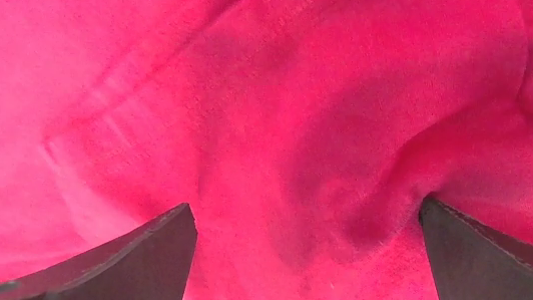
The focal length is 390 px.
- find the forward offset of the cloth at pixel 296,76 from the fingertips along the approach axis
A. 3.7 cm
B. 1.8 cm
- A.
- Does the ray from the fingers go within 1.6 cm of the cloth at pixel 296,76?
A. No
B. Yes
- A.
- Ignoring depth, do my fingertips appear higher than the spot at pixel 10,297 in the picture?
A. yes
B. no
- A.
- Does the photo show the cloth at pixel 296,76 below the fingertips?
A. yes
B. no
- B.
